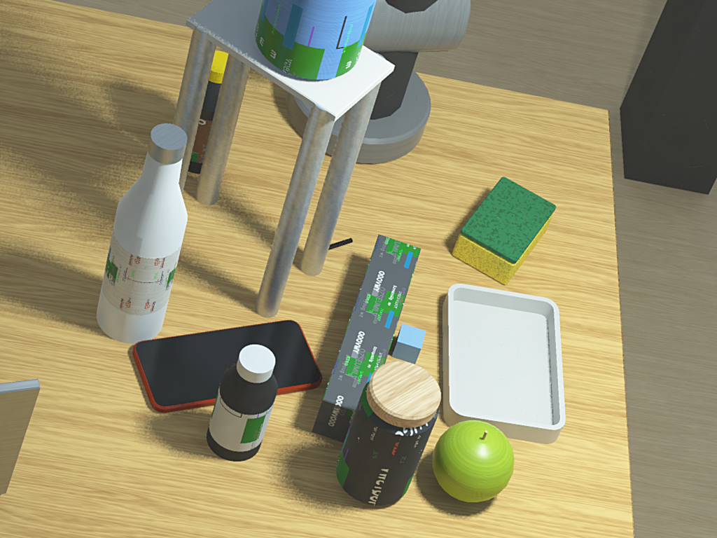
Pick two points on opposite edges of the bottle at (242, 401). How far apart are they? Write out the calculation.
Actual size ≈ 4.7 cm
Edges: (217, 394), (271, 411)
Size in the image = sqrt((271 - 217)^2 + (411 - 394)^2) = 57 px
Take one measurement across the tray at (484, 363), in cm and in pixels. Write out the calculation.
Actual size ≈ 11.2 cm
Edges: (443, 363), (561, 363)
Size in the image = 561 - 443 = 118 px
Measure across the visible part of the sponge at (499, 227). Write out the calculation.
Actual size ≈ 6.7 cm
Edges: (473, 213), (534, 247)
Size in the image = sqrt((534 - 473)^2 + (247 - 213)^2) = 70 px
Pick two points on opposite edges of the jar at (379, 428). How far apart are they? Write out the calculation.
Actual size ≈ 6.4 cm
Edges: (352, 418), (424, 447)
Size in the image = sqrt((424 - 352)^2 + (447 - 418)^2) = 78 px
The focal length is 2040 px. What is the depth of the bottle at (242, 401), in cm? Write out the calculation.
Distance = focal length * actual size / size in the image = 2040 * 4.7 / 57 = 168.2 cm
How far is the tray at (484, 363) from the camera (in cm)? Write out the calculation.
Distance = focal length * actual size / size in the image = 2040 * 11.2 / 118 = 193.6 cm
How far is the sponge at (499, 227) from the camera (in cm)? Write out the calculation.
Distance = focal length * actual size / size in the image = 2040 * 6.7 / 70 = 195.3 cm
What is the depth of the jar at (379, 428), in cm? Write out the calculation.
Distance = focal length * actual size / size in the image = 2040 * 6.4 / 78 = 167.4 cm
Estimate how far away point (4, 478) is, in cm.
163.2
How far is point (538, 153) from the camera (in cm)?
208.4
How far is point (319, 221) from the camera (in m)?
1.851
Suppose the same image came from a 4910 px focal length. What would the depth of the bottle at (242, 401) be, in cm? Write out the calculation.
Distance = focal length * actual size / size in the image = 4910 * 4.7 / 57 = 404.9 cm
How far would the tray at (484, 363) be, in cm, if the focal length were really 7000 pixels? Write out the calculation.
Distance = focal length * actual size / size in the image = 7000 * 11.2 / 118 = 664.4 cm
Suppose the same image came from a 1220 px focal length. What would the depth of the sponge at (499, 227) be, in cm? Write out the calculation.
Distance = focal length * actual size / size in the image = 1220 * 6.7 / 70 = 116.8 cm
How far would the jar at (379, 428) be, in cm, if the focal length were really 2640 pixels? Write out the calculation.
Distance = focal length * actual size / size in the image = 2640 * 6.4 / 78 = 216.6 cm
